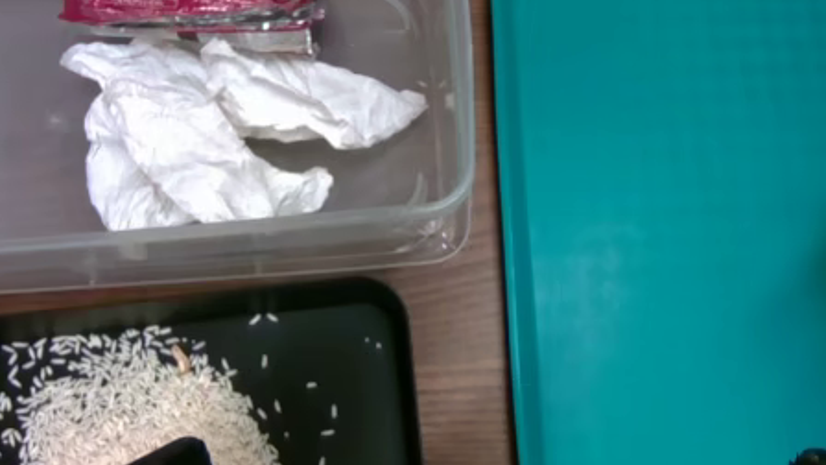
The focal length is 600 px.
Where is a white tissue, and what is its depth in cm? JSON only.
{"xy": [294, 98], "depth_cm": 29.8}
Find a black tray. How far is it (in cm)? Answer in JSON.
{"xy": [336, 344], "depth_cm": 32.3}
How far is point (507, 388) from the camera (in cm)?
33.2
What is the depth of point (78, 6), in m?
0.296
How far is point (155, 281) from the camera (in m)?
0.316
